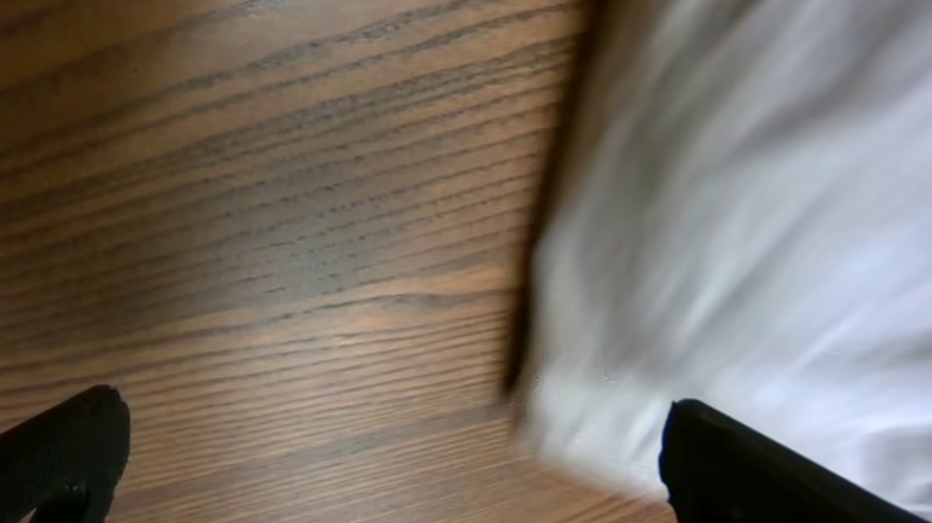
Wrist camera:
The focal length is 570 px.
### The beige cloth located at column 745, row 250 sits on which side of the fingers, left or right?
Right.

### Robot, how far forward along the gripper's axis is the beige cloth from your fingertips?
5.6in.

